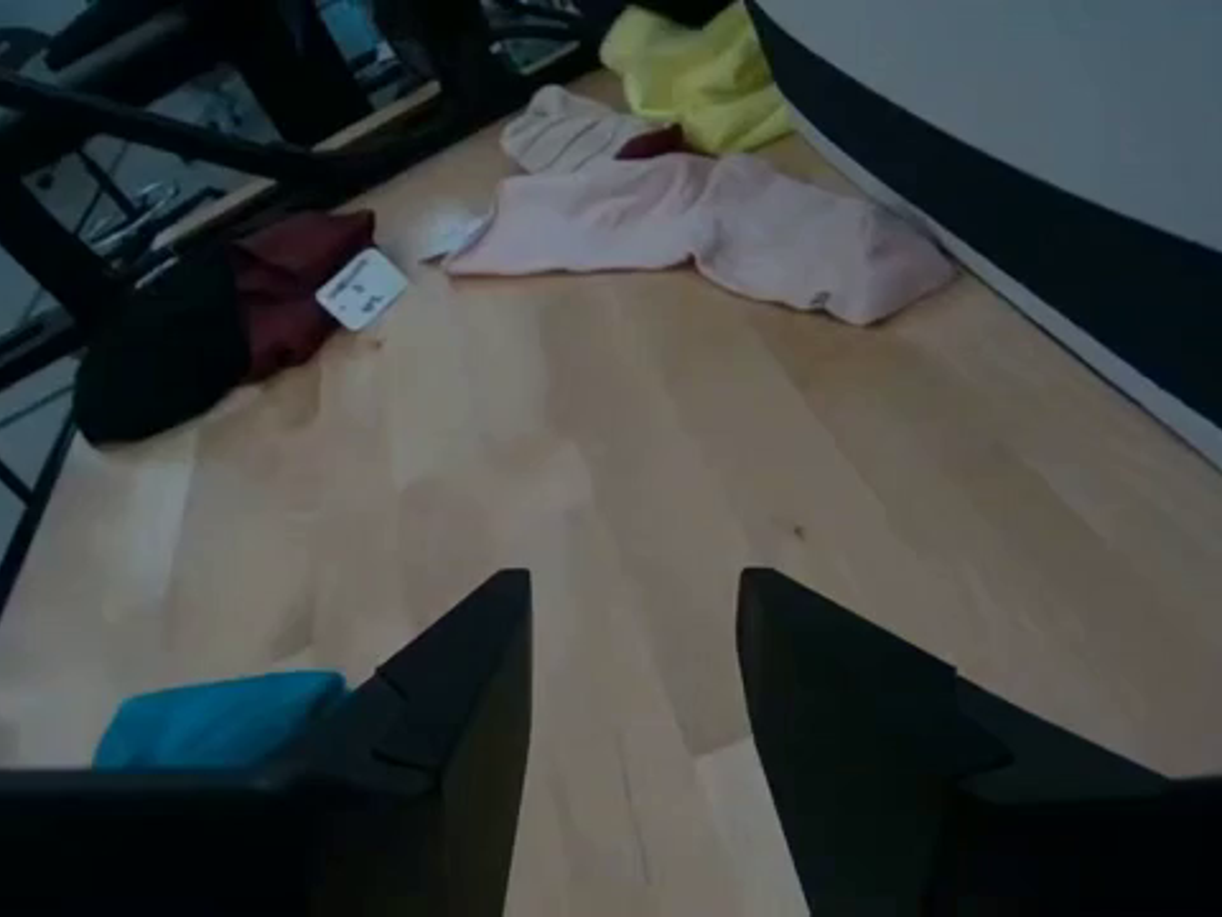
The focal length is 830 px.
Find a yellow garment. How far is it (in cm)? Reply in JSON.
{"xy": [693, 72], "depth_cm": 46.2}
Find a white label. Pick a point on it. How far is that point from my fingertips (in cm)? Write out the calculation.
Where the fingertips would meet: at (637, 604), depth ≈ 10.9 cm
White label: at (365, 289), depth ≈ 50.8 cm
Forward = object depth - fingertip depth = 50.8 - 10.9 = 39.9 cm
Right of the fingertips ≈ -12.9 cm
Down from the fingertips ≈ -12.6 cm
Straight-line distance = sqrt(forward^2 + right^2 + down^2) = sqrt(39.9^2 + (-12.9)^2 + (-12.6)^2) = 43.8 cm
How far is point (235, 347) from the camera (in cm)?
51.6
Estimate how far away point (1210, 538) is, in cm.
21.9
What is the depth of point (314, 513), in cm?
39.3
